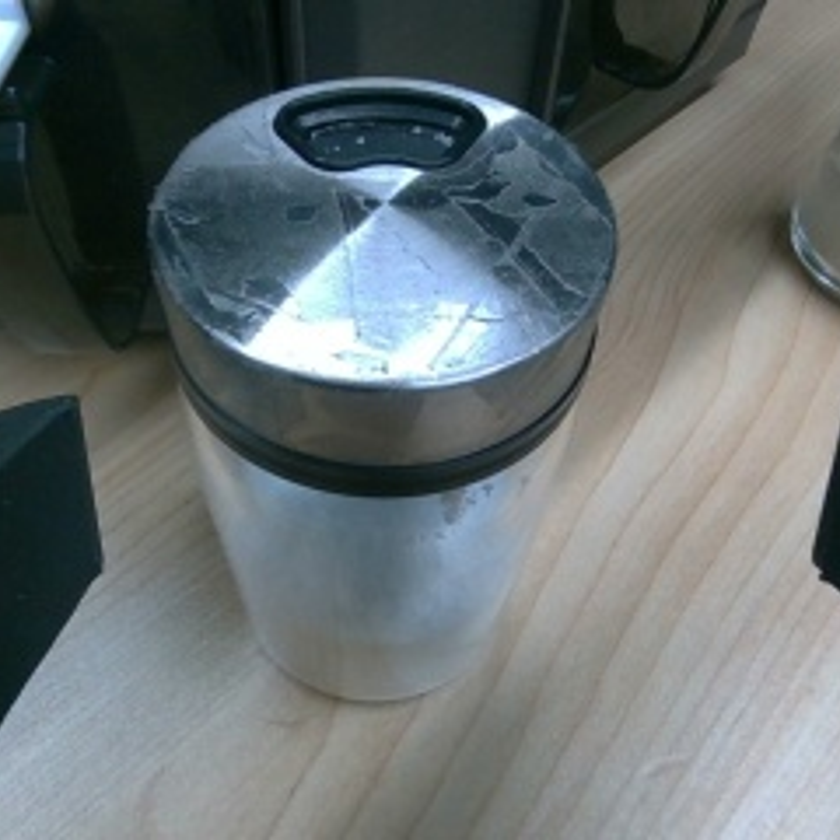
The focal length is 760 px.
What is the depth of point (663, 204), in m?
0.25
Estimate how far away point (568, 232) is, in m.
0.09
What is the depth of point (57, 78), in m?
0.12
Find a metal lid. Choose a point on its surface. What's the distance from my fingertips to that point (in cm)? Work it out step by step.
Where the fingertips would meet: pixel (463, 434), depth ≈ 11.2 cm
Metal lid: pixel (383, 232), depth ≈ 8.6 cm
Forward = object depth - fingertip depth = 8.6 - 11.2 = -2.6 cm
Right of the fingertips ≈ -1.1 cm
Down from the fingertips ≈ -2.3 cm
Straight-line distance = √(forward² + right² + down²) = √((-2.6)² + (-1.1)² + (-2.3)²) = 3.6 cm
